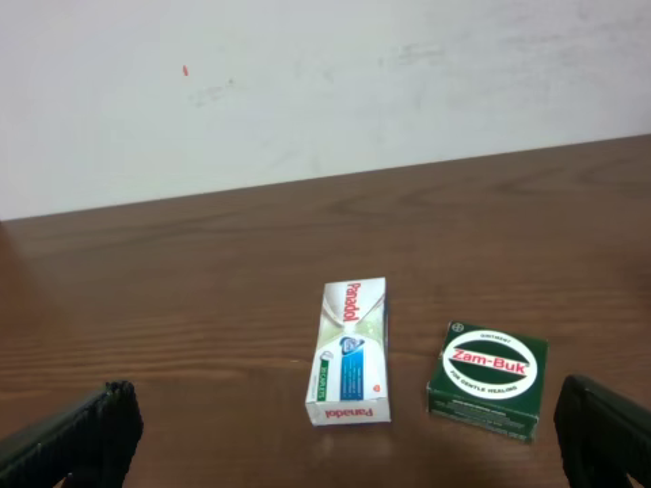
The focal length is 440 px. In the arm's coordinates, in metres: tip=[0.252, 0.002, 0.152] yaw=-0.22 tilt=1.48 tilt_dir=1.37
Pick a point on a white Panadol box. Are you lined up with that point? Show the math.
White Panadol box: pixel (347, 392)
Spot straight below the gripper: below the image
Offset right in the image ≈ -0.011 m
Offset up in the image ≈ 0.118 m
Image right, in the arm's axes = (cos(yaw), sin(yaw)) = (cos(-0.22), sin(-0.22)) = (0.976, -0.218)
Image up, in the arm's axes = (-sin(yaw), cos(yaw)) = (0.218, 0.976)
Move = offset right × image right + offset up × image up = -0.011 × (0.976, -0.218) + 0.118 × (0.218, 0.976) = (0.015, 0.118) m
Goal = tip + move = (0.252, 0.002) + (0.015, 0.118) = (0.267, 0.120) m
Distance to move = √(0.015² + 0.118²) = 0.119 m
Lined up (within 0.02 m)? 0.119 ≥ 0.02, so no
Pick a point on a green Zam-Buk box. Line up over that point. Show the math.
Green Zam-Buk box: pixel (486, 384)
Spot straight below the gripper: below the image
Offset right in the image ≈ 0.072 m
Offset up in the image ≈ 0.115 m
Image right, in the arm's axes = (cos(yaw), sin(yaw)) = (cos(-0.22), sin(-0.22)) = (0.976, -0.218)
Image up, in the arm's axes = (-sin(yaw), cos(yaw)) = (0.218, 0.976)
Move = offset right × image right + offset up × image up = 0.072 × (0.976, -0.218) + 0.115 × (0.218, 0.976) = (0.095, 0.097) m
Goal = tip + move = (0.252, 0.002) + (0.095, 0.097) = (0.347, 0.099) m
Distance to move = √(0.095² + 0.097²) = 0.136 m
Lined up already (within 0.02 m)? 0.136 ≥ 0.02, so no
